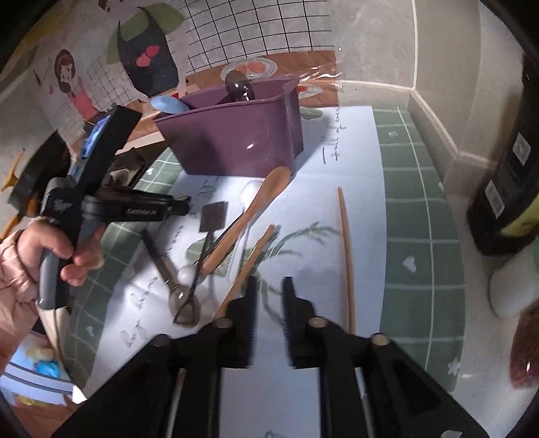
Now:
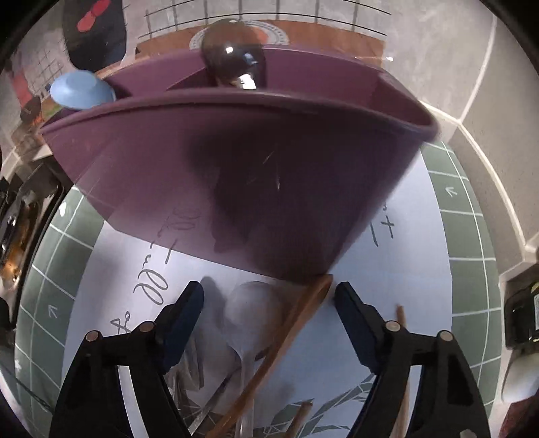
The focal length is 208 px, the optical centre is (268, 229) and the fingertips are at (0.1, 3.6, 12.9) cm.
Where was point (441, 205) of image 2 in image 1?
[381, 142]
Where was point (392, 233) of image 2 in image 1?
[337, 158]
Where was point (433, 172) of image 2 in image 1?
[380, 126]
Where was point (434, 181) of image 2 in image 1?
[379, 130]
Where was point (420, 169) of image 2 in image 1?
[369, 125]
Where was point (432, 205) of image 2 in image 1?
[373, 142]
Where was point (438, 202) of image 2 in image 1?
[379, 140]
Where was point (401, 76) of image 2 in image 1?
[352, 69]
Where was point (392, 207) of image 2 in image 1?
[341, 146]
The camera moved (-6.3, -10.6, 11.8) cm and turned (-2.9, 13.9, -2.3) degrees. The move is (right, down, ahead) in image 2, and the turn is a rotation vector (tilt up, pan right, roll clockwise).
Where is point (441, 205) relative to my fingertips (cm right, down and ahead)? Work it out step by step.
Match in image 1: (381, 142)
Lens distortion: too large to triangulate
Depth by eye ≈ 14.6 cm
Right of the camera ≈ 16.5 cm
Down from the camera ≈ -2.2 cm
Offset = (right, down, depth) - fingertips = (16.5, -2.2, 14.6) - (0.1, 3.6, 12.9) = (16.4, -5.8, 1.7) cm
If I closed now, would that point be between the fingertips? no
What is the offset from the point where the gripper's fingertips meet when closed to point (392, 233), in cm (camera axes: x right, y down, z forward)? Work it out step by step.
Match in image 1: (337, 158)
Lens distortion: large, but it mostly cancels out here
With the camera's turn undone = (337, 158) rotated by (2.9, -13.9, 2.3) degrees = (288, 152)
Parallax in x = 288 - 392 = -104 px
Pixels from centre = 288 - 268 = 20 px
Depth = (focal length · move right - pixels from centre · move ahead) / parallax = (208 · (-6.3) - 20 · 11.8) / (-104) = (-1310.4 - 236) / (-104) = -1546.4 / (-104) = 14.9 cm
Right of the camera ≈ 10.2 cm
Down from the camera ≈ 0.4 cm
Offset = (right, down, depth) - fingertips = (10.2, 0.4, 14.9) - (0.1, 3.6, 12.9) = (10.1, -3.2, 2.0) cm
If I closed now, would that point be between the fingertips? no
